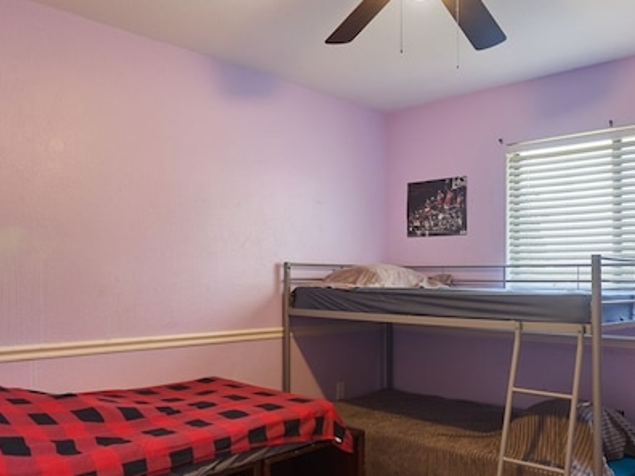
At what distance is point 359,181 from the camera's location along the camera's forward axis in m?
4.39

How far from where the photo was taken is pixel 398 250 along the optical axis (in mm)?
4505

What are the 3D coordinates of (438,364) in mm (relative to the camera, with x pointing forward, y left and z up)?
(4100, -881, -922)

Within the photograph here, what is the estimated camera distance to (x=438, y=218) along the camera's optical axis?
424cm

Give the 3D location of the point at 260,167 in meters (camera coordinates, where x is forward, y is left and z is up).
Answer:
(3.71, 0.36, 0.44)

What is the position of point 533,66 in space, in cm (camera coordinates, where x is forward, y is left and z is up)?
(352, -131, 103)

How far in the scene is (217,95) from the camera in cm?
351

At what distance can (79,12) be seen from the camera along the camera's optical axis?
2929mm

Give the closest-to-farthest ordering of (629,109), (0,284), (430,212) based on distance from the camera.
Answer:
(0,284) → (629,109) → (430,212)

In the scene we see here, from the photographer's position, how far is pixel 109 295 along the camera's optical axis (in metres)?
2.98

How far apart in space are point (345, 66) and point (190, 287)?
1638 mm

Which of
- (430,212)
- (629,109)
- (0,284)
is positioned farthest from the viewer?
(430,212)

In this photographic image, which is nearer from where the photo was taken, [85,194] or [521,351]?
[85,194]

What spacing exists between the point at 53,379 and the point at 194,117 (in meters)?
1.61

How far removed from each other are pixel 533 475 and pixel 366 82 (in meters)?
2.59

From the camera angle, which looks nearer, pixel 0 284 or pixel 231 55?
pixel 0 284

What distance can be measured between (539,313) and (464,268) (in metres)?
1.58

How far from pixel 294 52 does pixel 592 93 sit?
1814 millimetres

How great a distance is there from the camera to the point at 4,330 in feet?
8.62

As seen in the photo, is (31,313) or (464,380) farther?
(464,380)

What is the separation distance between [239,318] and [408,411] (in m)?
1.23

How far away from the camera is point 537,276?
3750 mm

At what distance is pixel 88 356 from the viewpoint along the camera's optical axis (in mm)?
2884
